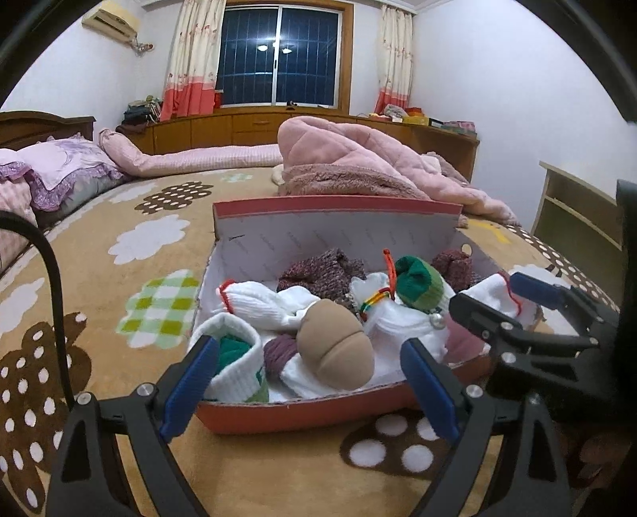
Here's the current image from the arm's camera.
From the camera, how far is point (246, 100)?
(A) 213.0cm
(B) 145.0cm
(A) 213.0cm
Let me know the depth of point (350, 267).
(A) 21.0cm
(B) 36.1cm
(A) 21.0cm
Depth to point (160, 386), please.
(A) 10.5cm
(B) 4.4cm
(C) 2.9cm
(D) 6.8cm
(D) 6.8cm
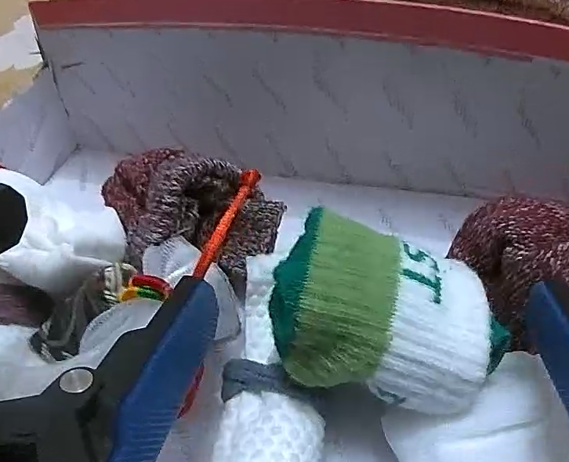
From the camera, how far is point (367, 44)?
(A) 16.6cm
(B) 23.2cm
(A) 16.6cm
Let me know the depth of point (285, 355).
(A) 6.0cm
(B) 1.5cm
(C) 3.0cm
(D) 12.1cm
(D) 12.1cm
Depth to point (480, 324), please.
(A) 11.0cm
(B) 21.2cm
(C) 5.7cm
(A) 11.0cm
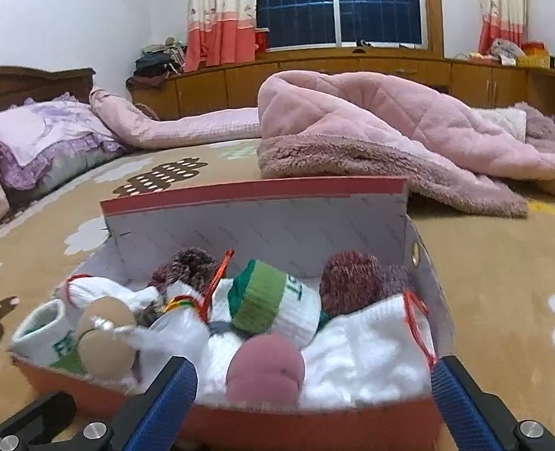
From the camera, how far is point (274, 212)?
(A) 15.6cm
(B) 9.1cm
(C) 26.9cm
(C) 26.9cm
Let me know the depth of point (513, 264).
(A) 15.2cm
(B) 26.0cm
(B) 26.0cm
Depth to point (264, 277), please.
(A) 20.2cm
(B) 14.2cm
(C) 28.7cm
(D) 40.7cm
(A) 20.2cm
